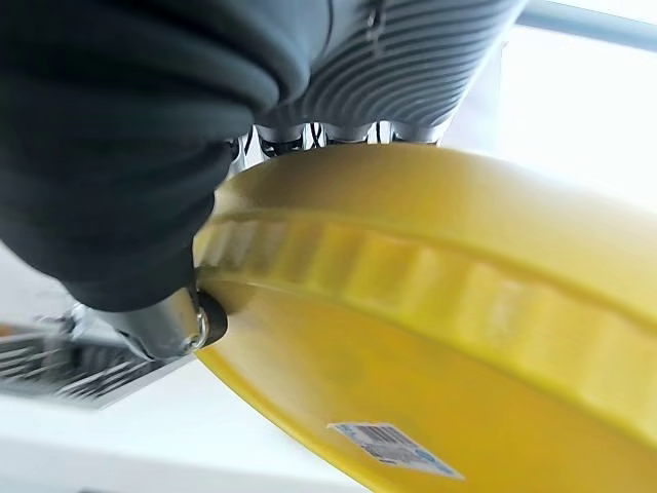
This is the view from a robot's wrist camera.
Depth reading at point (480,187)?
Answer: About 6.6 centimetres.
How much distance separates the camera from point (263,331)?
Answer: About 12.6 centimetres.
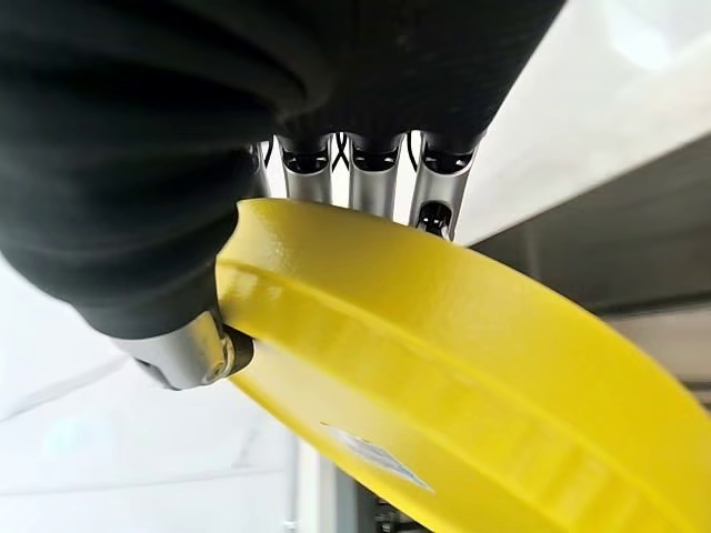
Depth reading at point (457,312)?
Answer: About 7.6 centimetres.
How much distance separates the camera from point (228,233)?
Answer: About 7.1 centimetres.
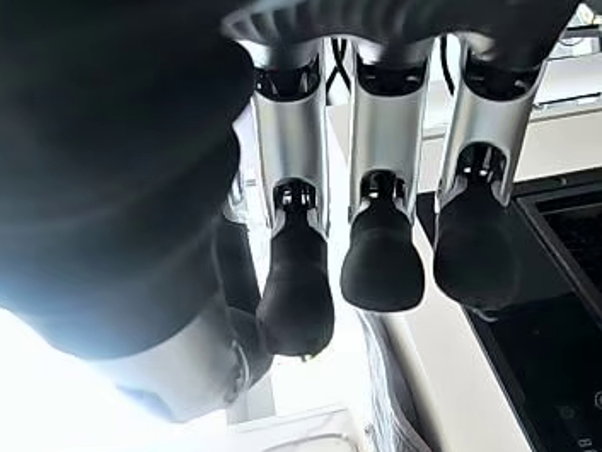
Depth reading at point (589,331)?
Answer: About 37.9 centimetres.
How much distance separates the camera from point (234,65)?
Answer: About 6.6 centimetres.
